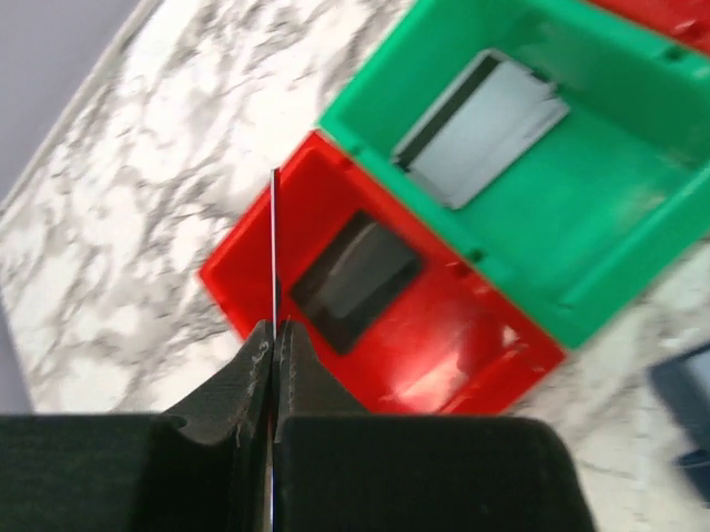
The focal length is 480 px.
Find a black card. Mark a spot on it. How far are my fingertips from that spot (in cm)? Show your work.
Where the fingertips would meet: pixel (281, 332), depth ≈ 14.9 cm
Black card: pixel (355, 284), depth ≈ 33.4 cm
Ahead = object depth - fingertip depth = 33.4 - 14.9 = 18.5 cm
Right of the fingertips ≈ 4.2 cm
Down from the fingertips ≈ -1.0 cm
Total distance = sqrt(ahead^2 + right^2 + down^2) = sqrt(18.5^2 + 4.2^2 + (-1.0)^2) = 19.0 cm
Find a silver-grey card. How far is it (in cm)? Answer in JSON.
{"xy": [479, 128], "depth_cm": 30.1}
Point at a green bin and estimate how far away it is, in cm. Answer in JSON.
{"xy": [629, 200], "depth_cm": 25.8}
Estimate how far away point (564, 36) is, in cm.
23.4
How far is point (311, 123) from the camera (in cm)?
37.8
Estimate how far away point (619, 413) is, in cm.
24.8
